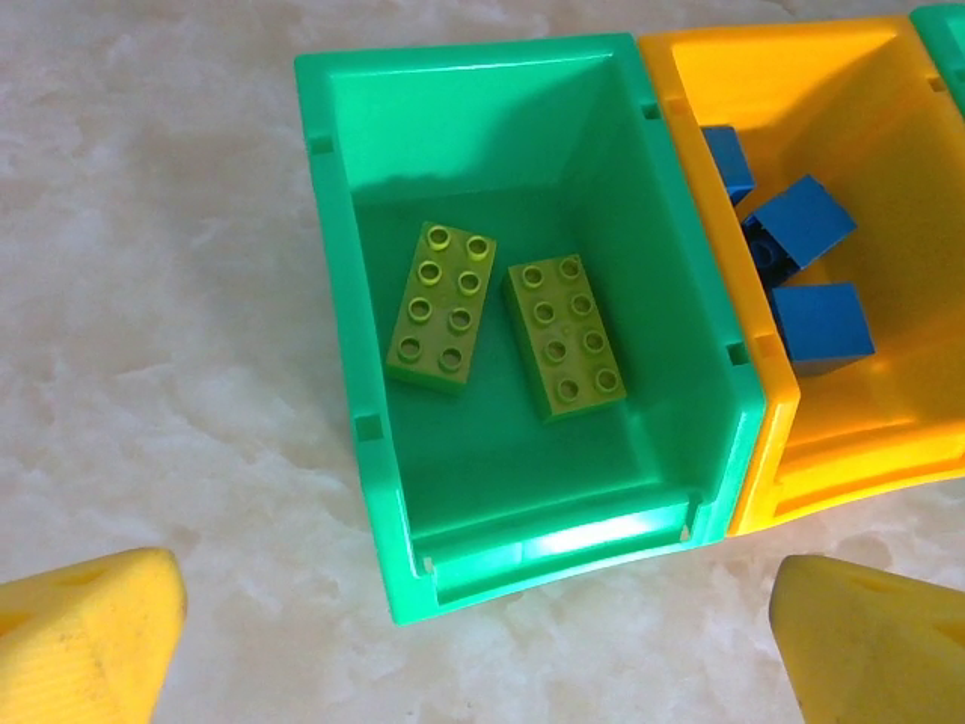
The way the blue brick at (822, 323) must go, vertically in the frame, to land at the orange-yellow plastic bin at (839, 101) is up.
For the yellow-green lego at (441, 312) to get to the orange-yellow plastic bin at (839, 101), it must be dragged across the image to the right.
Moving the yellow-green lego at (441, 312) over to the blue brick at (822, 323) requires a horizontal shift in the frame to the right.
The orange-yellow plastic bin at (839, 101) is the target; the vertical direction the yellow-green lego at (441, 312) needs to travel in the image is up.
